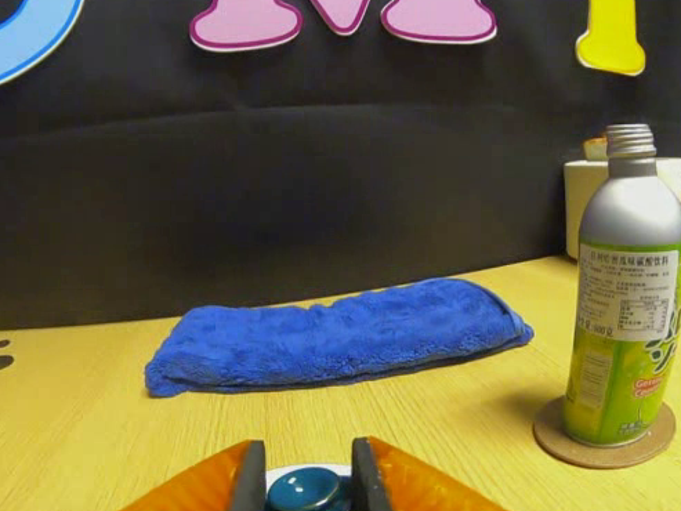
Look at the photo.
Q: Find out if the spot at pixel (116, 423) is farther than 20 cm from the camera
A: Yes
Q: Find out if the blue towel at (339, 336) is farther than 50 cm from the camera
A: No
Q: Find out if the spot at pixel (177, 506) is farther than 8 cm from the camera
A: Yes
Q: Find out if the spot at pixel (401, 176) is farther than 70 cm from the camera
A: No
Q: Find out if the spot at pixel (605, 275) is farther than 10 cm from the camera
A: Yes
